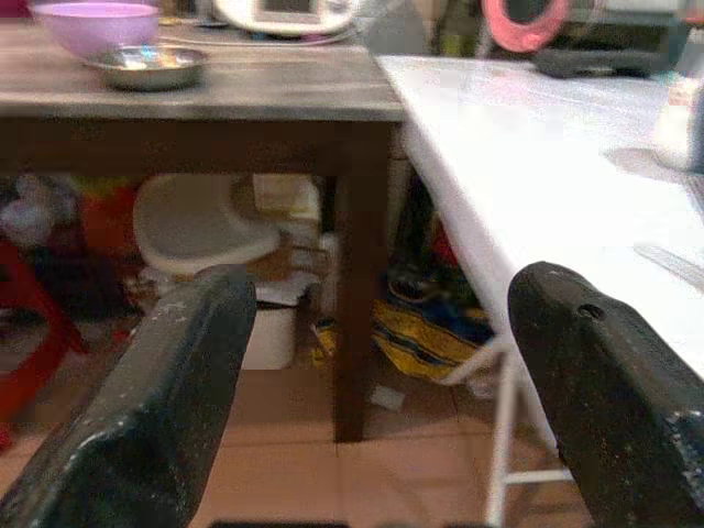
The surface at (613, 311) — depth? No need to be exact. 0.07 m
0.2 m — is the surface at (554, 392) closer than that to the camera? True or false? True
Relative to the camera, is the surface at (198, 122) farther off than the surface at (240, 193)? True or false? False
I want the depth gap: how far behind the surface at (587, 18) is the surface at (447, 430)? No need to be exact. 0.18 m
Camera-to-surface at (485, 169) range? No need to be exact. 0.35 m
